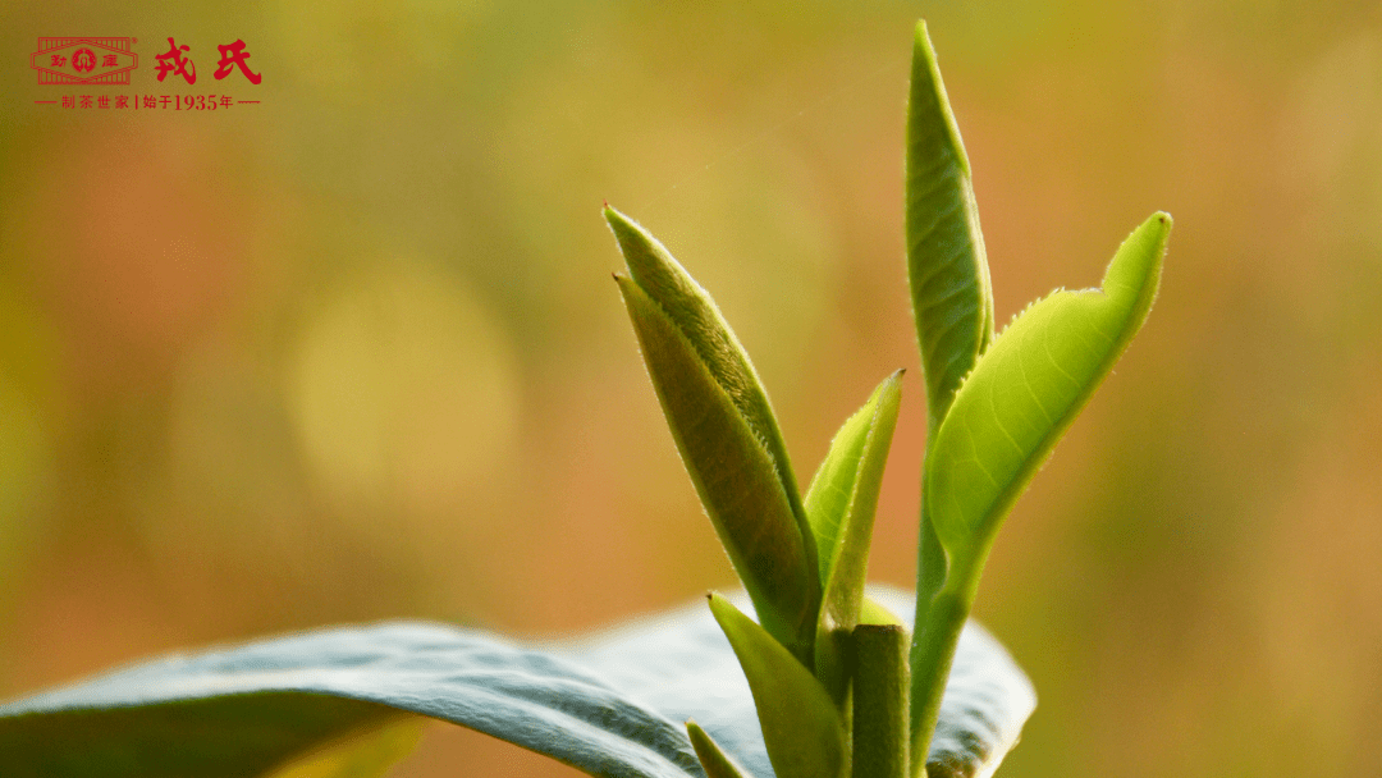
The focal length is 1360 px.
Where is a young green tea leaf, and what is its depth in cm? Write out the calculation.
Position in the image: (726, 436)
Opposite edges: (609, 209), (813, 649)
Size in the image = √((813 − 609)² + (649 − 209)²) = 485 px
Physical size ≈ 2.5 cm
Distance from the camera = focal length × physical size ÷ size in the image = 1360 × 2.5 ÷ 485 = 7.0 cm
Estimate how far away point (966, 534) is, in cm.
7.4
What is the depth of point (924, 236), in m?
0.076
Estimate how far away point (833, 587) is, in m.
0.072
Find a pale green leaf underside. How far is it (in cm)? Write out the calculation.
Position in the image: (943, 238)
Opposite edges: (923, 22), (934, 429)
Size in the image = √((934 − 923)² + (429 − 22)²) = 407 px
Physical size ≈ 2.3 cm
Distance from the camera = focal length × physical size ÷ size in the image = 1360 × 2.3 ÷ 407 = 7.7 cm
